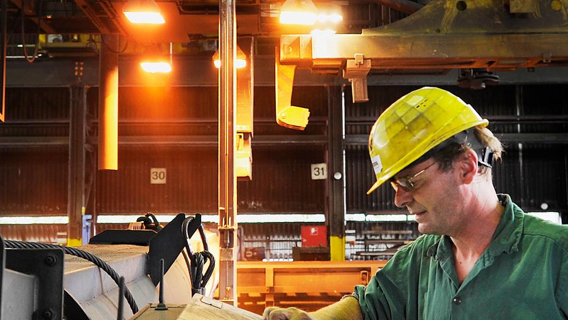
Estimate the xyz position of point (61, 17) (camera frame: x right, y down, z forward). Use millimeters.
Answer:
(-2769, -1778, 9730)

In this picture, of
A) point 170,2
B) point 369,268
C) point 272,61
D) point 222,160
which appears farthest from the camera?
point 272,61

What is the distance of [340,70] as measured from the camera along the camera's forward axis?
7195 mm

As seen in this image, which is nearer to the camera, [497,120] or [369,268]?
[369,268]

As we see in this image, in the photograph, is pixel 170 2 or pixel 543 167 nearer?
pixel 170 2

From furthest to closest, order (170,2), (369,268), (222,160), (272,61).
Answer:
(272,61) > (369,268) > (170,2) > (222,160)

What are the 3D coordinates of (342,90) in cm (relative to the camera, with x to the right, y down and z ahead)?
(123, -144, 1620)

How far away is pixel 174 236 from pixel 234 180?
3.00m

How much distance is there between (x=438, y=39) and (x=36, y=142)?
42.3 ft

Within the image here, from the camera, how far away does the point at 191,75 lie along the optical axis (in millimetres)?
15473

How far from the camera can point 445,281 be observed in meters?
2.43

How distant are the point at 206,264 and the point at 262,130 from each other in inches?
491

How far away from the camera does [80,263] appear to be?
8.22 feet

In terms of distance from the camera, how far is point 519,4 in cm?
645

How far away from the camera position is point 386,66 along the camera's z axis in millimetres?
6839

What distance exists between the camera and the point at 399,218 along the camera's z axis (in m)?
17.4

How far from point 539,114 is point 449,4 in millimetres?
12201

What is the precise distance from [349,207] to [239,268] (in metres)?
6.90

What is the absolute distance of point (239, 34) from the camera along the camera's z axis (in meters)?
9.71

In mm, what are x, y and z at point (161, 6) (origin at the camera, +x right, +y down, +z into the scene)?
(-1312, -1648, 8354)

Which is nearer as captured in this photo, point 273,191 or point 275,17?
point 275,17

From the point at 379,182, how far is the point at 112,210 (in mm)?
16393

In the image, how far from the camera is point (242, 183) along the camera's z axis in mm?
18275
